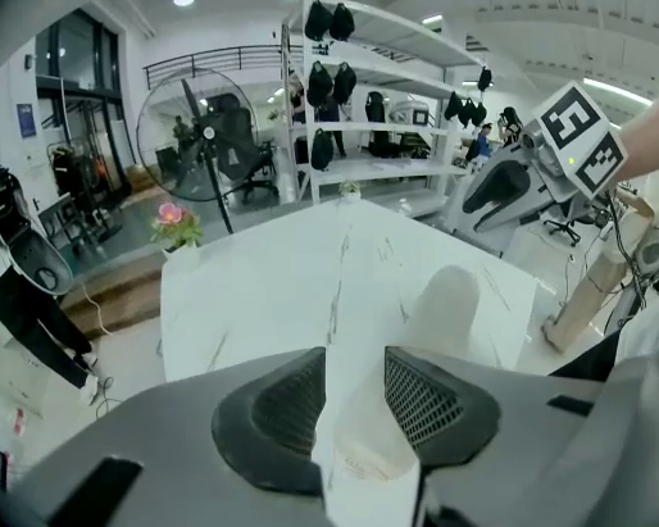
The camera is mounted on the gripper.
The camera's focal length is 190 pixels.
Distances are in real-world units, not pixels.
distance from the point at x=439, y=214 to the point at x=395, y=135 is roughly 1377 mm
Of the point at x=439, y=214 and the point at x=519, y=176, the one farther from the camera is the point at x=439, y=214.
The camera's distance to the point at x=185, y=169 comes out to 928 mm.
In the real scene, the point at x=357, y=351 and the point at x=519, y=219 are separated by 272 mm, point to point.
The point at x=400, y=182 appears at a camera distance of 2422 mm.
